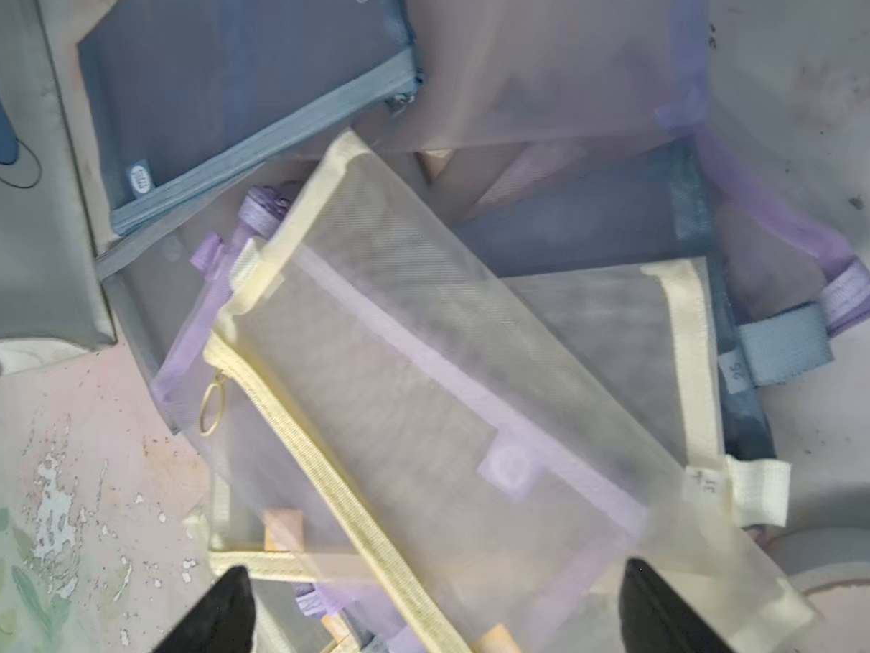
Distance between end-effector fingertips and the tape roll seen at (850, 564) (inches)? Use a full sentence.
The separation between the fingertips and the tape roll seen at (850, 564) measures 6.6 in.

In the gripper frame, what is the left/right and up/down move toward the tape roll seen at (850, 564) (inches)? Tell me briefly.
Go 5.8 in to the right and 2.4 in down.

